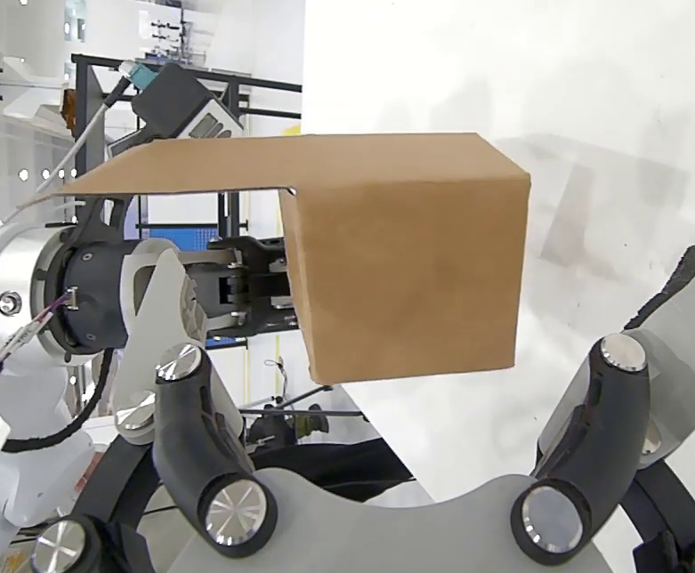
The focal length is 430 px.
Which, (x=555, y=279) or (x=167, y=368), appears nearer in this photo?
(x=167, y=368)

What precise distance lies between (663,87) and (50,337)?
29.6cm

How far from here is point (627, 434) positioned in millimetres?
65

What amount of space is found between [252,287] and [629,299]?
0.556 ft

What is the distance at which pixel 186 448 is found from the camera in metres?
0.08

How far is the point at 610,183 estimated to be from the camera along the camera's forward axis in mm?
175

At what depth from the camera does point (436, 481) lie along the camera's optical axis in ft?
1.11

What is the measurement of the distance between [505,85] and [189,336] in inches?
8.53

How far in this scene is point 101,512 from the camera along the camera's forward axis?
0.08 meters

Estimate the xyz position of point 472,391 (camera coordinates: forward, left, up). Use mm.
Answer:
(290, -80, -72)

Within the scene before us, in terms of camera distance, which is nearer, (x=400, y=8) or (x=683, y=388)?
(x=683, y=388)

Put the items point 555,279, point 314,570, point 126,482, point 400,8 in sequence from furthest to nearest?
1. point 400,8
2. point 555,279
3. point 126,482
4. point 314,570

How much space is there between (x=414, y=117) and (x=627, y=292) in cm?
22.1

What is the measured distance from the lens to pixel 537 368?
0.23 m

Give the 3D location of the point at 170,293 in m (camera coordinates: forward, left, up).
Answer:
(0.119, 0.046, -0.002)

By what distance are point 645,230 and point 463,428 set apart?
0.630 feet

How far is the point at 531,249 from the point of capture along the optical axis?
0.741 feet

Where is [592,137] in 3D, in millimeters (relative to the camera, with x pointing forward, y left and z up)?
(180, -113, 69)

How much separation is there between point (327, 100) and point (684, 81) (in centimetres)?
43.5

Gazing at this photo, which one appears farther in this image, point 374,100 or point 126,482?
point 374,100

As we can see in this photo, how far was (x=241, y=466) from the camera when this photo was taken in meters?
0.08

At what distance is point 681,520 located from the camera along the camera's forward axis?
7.2 cm

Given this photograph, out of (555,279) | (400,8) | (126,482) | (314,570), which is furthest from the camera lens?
(400,8)
